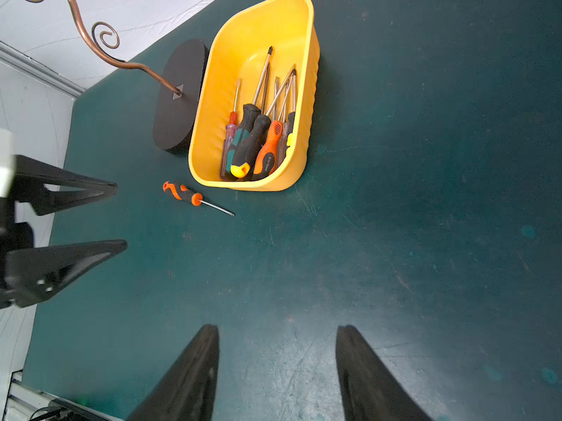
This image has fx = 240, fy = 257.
Is the point at (x=279, y=178) nearer the camera than the point at (x=357, y=49), or is it the reverse?
The point at (x=279, y=178)
How far does the camera sit from the point at (x=298, y=195)? [mm]
318mm
Tell me how far into the scene the point at (x=350, y=283) sits, measured from the camera. [mm]
270mm
What distance separates the point at (x=8, y=135) from the camera? [mm]
145mm
For this image, is the point at (x=272, y=271) less than 800mm away from the camera? True or false?
True
The point at (x=381, y=148) — depth? [mm]
288mm
Roughly how far is the point at (x=350, y=283) from the point at (x=381, y=148) in the actual scene? [mm]
152mm
